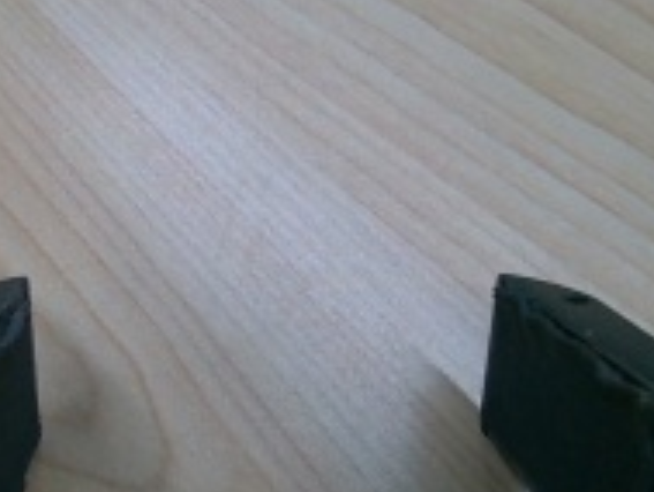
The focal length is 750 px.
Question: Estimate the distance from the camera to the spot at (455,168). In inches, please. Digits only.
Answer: 5.4

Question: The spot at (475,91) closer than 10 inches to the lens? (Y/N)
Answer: Y

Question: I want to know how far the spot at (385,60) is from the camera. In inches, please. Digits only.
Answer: 5.8

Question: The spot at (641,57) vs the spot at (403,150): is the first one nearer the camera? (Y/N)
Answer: N

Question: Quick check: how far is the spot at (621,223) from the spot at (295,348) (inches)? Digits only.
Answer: 2.4

